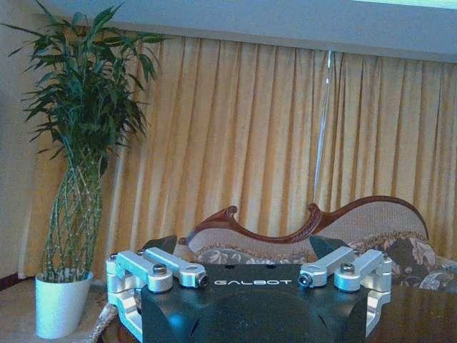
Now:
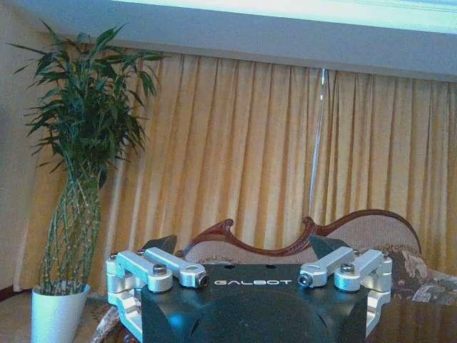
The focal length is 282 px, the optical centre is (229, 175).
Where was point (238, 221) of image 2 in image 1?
[242, 208]
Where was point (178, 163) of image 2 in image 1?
[181, 150]
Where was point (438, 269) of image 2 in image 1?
[447, 256]
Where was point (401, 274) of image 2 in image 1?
[408, 261]
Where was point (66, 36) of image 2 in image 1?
[63, 17]
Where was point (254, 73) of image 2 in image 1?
[258, 56]
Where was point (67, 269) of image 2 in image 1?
[70, 257]
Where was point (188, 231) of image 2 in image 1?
[191, 218]
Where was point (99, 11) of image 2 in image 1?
out of view
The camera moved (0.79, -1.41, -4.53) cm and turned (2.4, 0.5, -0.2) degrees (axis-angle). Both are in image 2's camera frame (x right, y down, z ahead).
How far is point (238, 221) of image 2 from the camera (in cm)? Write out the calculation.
Match in image 1: (242, 208)
Lens distortion: small
With the camera's turn undone = (242, 208) rotated by (-2.4, -0.5, 0.2) degrees = (239, 220)
Disparity in x = 239 - 238 = 1 px, too small to triangulate
Depth by eye ≈ 247.4 cm
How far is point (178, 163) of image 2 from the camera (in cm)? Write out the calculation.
Match in image 1: (181, 150)
Lens distortion: small
With the camera's turn undone = (181, 150) rotated by (-2.4, -0.5, 0.2) degrees = (179, 162)
Disparity in x = 179 - 178 = 1 px, too small to triangulate
Depth by eye ≈ 253.9 cm
